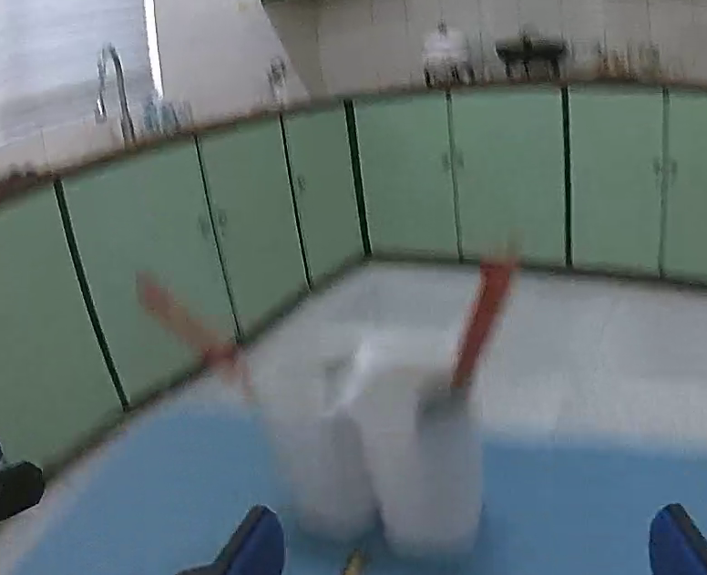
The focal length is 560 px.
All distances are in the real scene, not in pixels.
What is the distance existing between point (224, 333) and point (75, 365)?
0.558 m

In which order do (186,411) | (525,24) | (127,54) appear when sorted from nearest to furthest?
1. (186,411)
2. (127,54)
3. (525,24)

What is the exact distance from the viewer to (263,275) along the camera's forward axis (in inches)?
79.16

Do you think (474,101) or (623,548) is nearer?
(623,548)

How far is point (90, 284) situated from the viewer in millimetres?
1459

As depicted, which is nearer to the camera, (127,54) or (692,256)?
(692,256)

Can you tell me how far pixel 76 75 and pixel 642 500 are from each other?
2.222 m

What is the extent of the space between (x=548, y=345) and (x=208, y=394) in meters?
1.054

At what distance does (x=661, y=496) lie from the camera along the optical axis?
0.342 metres

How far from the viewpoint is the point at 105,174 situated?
1460mm

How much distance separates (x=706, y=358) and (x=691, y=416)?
0.319 m

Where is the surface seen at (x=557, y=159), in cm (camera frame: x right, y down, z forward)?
(72.4, -49.0, 192.6)

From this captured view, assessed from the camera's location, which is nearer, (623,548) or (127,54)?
(623,548)

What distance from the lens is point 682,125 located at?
1.605 metres

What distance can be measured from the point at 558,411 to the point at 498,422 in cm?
15.5

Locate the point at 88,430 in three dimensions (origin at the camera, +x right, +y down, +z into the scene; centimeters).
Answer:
(-78.8, 37.7, 146.6)

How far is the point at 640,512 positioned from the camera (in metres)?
0.333

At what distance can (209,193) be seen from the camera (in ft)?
5.777

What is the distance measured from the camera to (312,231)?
7.336ft

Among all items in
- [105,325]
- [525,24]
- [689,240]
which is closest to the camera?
[105,325]

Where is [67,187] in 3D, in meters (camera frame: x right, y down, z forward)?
(-0.787, -0.292, 1.372)

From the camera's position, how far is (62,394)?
139.5 cm

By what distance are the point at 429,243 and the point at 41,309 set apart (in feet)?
5.194
